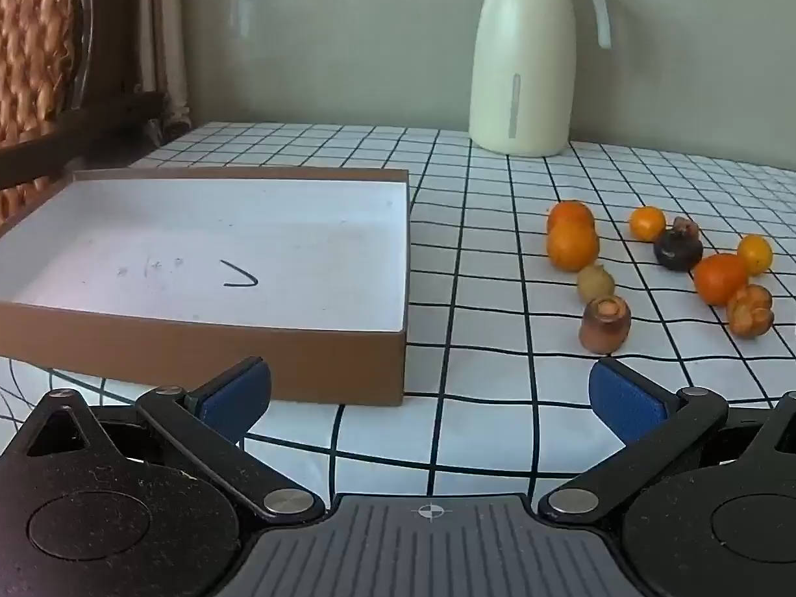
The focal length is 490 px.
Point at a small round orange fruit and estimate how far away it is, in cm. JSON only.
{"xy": [574, 245], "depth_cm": 33.5}
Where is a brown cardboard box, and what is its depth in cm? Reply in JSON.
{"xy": [148, 275], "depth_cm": 31.0}
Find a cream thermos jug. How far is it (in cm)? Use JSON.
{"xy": [523, 69], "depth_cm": 54.0}
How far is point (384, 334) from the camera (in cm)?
20.3
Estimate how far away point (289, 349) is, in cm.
20.6
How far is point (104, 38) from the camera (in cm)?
55.0
